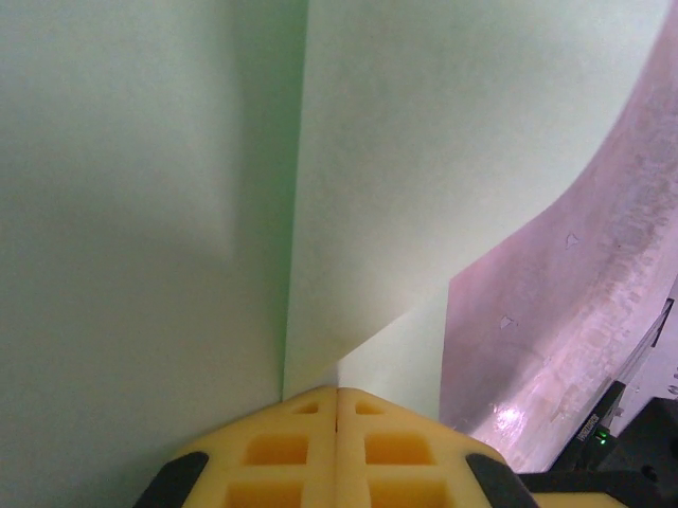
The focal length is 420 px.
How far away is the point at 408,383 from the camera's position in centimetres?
11.6

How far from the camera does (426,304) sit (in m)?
0.108

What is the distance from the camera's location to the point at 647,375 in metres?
0.616

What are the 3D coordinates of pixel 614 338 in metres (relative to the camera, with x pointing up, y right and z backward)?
(-0.067, 0.236, -0.343)

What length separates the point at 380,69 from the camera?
0.236 feet

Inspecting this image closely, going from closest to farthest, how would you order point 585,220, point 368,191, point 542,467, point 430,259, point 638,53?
point 368,191 < point 430,259 < point 638,53 < point 585,220 < point 542,467

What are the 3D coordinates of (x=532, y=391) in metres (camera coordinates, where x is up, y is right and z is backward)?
(-0.069, 0.104, -0.214)

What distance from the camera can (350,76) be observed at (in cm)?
6.8

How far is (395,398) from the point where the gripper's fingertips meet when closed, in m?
0.026

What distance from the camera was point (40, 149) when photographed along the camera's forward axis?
4.3cm

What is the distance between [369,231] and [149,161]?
0.147ft

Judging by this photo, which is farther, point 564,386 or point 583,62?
point 564,386

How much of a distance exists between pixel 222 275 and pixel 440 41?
60 millimetres

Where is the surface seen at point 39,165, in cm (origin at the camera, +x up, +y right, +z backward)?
(1.0, -3.1, -4.4)

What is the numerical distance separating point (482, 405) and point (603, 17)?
141 millimetres

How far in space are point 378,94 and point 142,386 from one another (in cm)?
6.1

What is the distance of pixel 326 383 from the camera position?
0.090 meters

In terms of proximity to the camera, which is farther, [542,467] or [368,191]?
[542,467]

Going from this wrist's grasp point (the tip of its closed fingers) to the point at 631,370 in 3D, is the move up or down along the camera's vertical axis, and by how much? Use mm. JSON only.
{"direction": "down", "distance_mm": 110}

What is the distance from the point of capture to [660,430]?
12.8cm

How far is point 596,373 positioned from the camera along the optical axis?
339mm

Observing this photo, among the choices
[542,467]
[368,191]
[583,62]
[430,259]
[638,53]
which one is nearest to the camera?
[368,191]

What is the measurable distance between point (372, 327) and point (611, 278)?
231 mm

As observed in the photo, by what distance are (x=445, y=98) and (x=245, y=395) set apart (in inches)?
2.79

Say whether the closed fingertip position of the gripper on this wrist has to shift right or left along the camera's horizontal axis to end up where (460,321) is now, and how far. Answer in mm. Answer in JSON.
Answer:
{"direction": "right", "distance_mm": 38}

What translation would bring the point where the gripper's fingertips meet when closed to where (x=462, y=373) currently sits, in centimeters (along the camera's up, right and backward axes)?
(-0.5, 4.4, -4.8)
